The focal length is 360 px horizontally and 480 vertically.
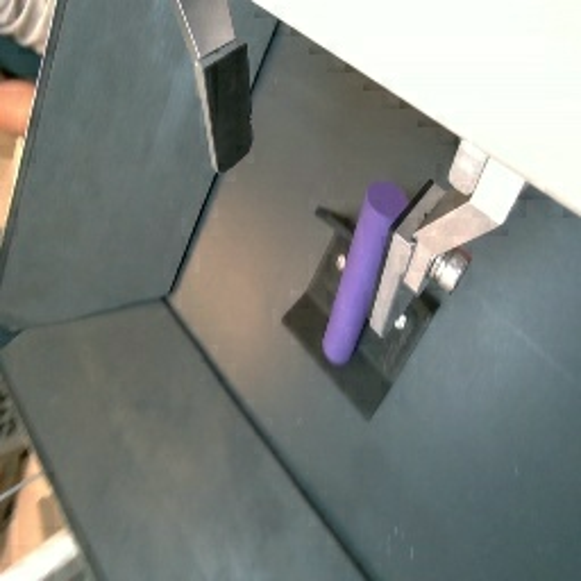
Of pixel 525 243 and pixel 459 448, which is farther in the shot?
pixel 459 448

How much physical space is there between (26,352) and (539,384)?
0.601m

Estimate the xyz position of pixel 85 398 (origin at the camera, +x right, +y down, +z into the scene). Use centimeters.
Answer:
(-25.8, 10.5, 45.6)

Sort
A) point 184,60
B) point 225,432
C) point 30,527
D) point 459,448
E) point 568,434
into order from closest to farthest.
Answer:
point 568,434, point 459,448, point 184,60, point 225,432, point 30,527

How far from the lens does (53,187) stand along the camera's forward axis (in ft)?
1.420

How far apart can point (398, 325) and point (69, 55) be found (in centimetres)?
41.6

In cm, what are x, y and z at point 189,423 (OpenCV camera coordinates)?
(-11.9, 12.5, 44.4)

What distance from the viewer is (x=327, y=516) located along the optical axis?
40.9 centimetres

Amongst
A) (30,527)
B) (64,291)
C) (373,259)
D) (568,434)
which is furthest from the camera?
(30,527)

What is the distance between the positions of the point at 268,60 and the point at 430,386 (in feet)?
1.081

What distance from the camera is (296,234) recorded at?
0.413 m

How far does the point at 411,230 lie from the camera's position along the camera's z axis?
10.5cm

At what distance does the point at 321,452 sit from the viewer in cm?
41.0

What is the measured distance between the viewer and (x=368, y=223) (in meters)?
0.258

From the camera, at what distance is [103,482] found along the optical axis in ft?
1.362

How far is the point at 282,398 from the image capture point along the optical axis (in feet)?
1.415

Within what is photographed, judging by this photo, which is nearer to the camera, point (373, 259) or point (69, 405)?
point (373, 259)

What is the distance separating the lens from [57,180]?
431 millimetres

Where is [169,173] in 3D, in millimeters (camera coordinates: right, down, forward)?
(-146, -111, 449)

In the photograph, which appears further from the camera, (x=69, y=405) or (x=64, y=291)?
(x=64, y=291)

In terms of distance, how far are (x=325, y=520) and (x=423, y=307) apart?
0.238 metres

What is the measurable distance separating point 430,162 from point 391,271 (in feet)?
0.878

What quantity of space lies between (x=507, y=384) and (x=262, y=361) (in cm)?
26.1
